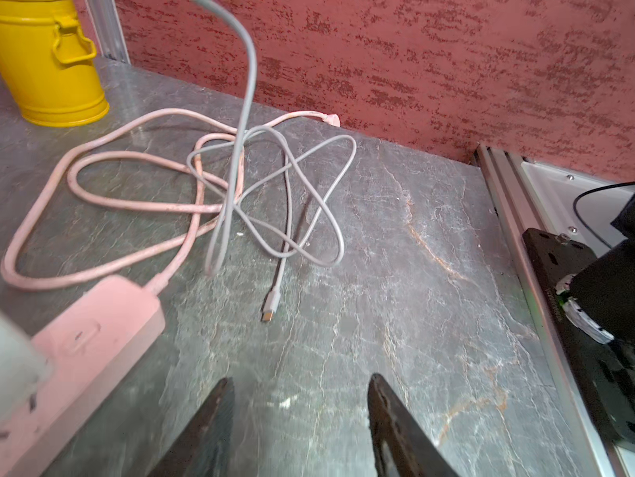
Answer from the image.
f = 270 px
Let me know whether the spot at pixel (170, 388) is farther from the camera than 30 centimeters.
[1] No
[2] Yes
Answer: 1
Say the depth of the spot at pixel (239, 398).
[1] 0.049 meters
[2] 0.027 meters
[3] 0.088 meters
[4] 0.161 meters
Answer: 4
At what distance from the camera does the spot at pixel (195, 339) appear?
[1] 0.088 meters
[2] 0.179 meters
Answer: 2
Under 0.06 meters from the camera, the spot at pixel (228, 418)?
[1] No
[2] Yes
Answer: 1
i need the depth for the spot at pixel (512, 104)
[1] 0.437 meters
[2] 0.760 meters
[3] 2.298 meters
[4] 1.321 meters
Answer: 1
